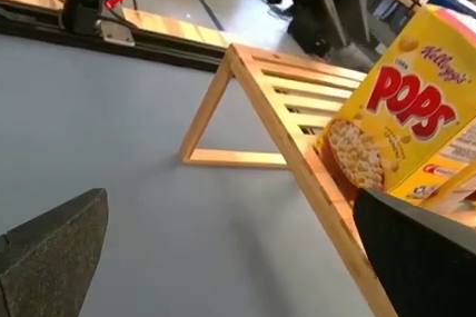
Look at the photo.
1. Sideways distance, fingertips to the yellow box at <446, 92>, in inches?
right 5 inches
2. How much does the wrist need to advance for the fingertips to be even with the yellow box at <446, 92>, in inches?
4 inches
